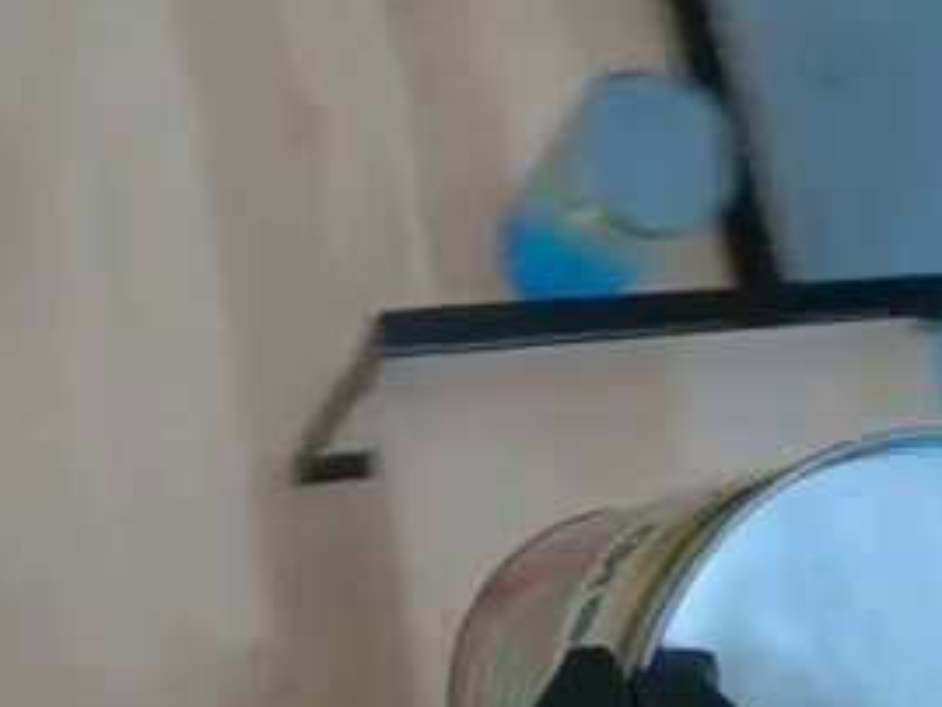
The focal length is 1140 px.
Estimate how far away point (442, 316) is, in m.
0.308
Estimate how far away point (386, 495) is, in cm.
32.8
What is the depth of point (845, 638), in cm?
12.8
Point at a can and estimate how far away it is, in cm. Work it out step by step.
Pixel: (632, 176)
Edge pixels: (547, 147), (677, 236)
Apparent size = √((677 − 547)² + (236 − 147)²) = 158 px
Physical size ≈ 6.2 cm
Depth = focal length × physical size / apparent size = 1140 × 6.2 / 158 = 44.7 cm
